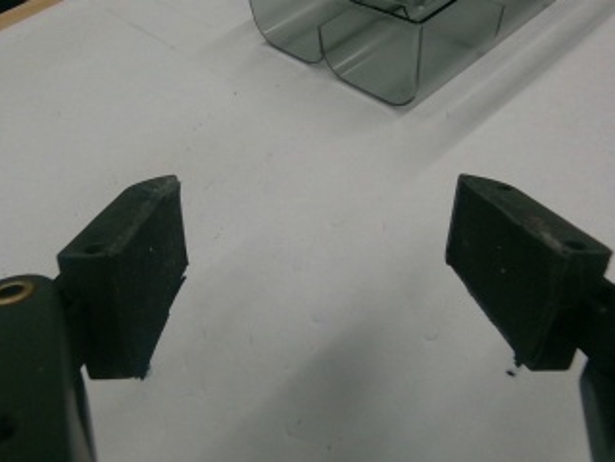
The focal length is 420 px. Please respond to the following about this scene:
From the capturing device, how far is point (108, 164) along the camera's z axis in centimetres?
19.7

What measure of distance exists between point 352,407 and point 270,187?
9.2cm

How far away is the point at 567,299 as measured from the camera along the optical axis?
77 millimetres

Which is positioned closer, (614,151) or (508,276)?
(508,276)

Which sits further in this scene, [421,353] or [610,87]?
[610,87]

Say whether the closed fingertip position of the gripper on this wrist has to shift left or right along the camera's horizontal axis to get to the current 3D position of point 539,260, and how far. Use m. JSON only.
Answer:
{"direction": "right", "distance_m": 0.042}

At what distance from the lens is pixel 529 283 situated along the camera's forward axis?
8.2cm

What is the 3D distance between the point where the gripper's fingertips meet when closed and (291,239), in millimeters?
50

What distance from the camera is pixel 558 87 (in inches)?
7.44

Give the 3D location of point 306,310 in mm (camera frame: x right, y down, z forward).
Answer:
(0, 26, 139)

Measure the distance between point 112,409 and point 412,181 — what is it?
132 mm

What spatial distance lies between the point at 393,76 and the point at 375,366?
4.94 inches

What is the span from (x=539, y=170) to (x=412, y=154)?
0.158ft

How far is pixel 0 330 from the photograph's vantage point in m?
0.062

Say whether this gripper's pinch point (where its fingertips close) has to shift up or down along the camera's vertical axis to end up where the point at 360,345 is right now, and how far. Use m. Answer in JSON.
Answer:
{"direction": "down", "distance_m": 0.040}

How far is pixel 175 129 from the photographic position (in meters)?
0.206

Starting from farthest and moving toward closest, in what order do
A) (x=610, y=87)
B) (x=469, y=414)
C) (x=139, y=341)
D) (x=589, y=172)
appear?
(x=610, y=87) → (x=589, y=172) → (x=469, y=414) → (x=139, y=341)

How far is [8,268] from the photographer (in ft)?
0.542

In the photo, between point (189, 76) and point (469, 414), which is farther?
point (189, 76)

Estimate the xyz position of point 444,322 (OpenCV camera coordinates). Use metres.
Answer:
(0.043, 0.028, 0.131)

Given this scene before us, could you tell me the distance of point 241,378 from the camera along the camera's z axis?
12.8 centimetres

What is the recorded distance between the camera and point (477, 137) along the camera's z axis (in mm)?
177

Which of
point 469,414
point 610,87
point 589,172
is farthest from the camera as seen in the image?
point 610,87

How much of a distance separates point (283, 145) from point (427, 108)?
0.222 feet

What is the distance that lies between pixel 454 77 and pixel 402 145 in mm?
52

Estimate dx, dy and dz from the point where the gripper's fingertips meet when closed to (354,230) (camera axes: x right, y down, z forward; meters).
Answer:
(0.016, 0.004, 0.048)

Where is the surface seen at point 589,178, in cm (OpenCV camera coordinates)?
(10.5, -2.0, 15.7)
